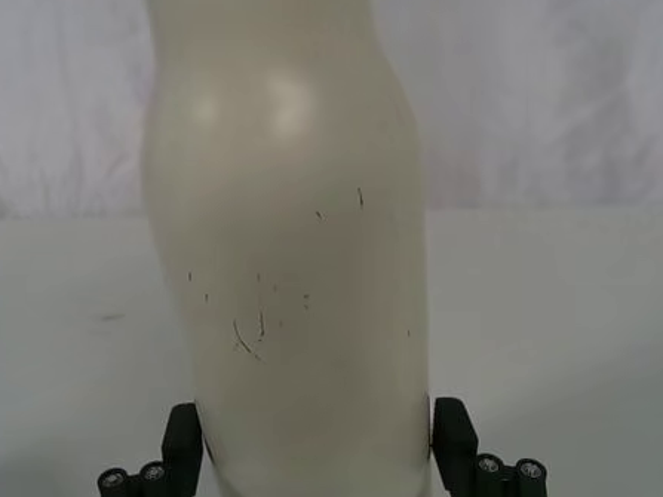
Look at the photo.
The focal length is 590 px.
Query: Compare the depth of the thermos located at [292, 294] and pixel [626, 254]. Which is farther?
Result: pixel [626, 254]
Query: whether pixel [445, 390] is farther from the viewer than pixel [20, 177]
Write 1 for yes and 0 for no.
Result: 0
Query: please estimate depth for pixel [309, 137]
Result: 10.8 cm
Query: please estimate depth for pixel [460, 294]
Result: 38.8 cm
